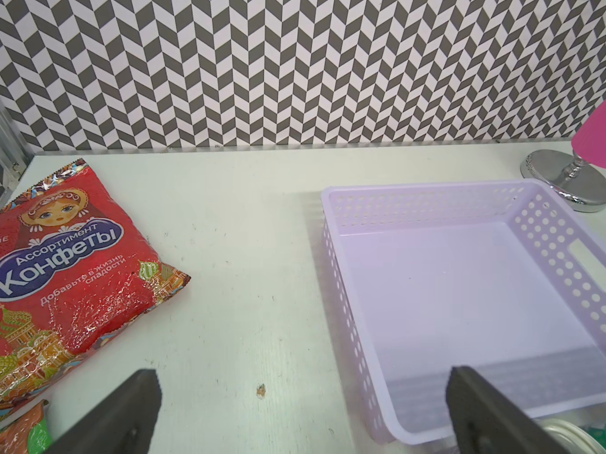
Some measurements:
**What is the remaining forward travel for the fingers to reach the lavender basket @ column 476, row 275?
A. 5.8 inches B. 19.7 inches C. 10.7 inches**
C

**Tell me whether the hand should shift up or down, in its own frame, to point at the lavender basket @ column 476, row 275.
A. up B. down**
B

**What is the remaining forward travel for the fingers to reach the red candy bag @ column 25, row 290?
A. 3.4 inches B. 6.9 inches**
B

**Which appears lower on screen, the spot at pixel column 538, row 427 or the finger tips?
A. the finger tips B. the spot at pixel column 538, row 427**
B

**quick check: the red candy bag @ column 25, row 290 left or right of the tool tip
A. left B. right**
A

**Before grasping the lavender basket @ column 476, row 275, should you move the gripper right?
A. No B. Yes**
B

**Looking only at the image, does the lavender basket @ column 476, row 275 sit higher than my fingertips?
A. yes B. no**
A

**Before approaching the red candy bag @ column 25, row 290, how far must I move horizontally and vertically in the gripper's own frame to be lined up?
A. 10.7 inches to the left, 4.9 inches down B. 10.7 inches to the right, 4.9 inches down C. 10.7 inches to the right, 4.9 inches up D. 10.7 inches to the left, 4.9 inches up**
A

